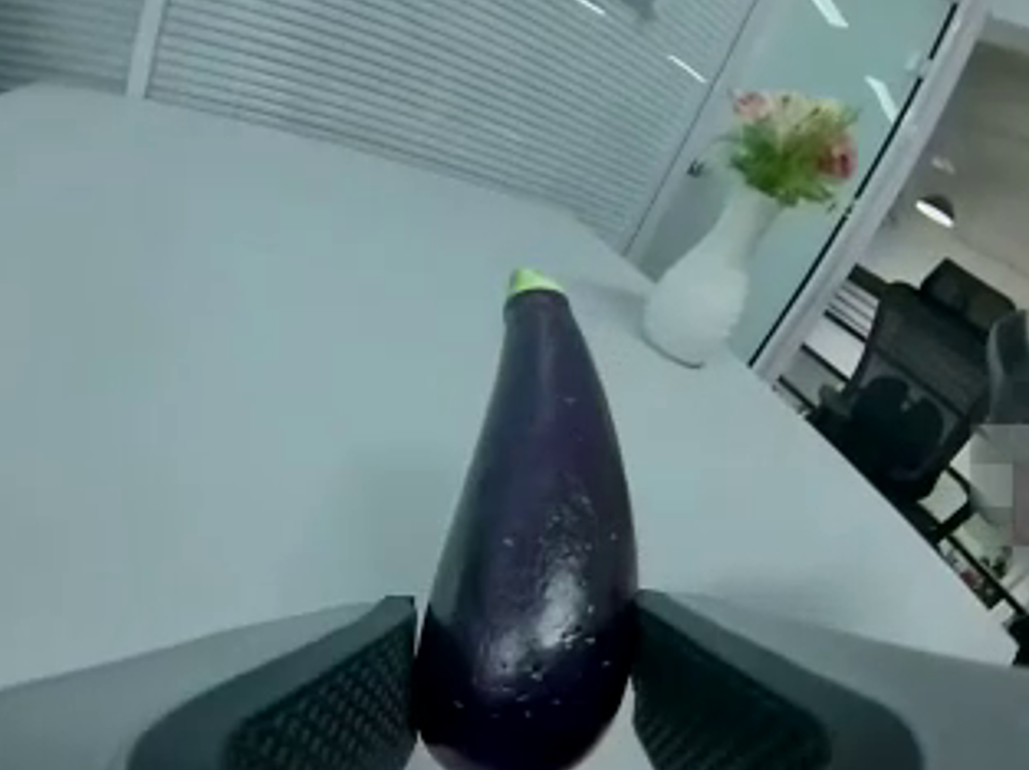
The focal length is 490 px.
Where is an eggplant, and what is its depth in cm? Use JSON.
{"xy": [530, 616], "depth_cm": 8.9}
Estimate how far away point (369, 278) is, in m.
0.420
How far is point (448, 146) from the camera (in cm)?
91.9
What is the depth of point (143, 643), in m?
0.128
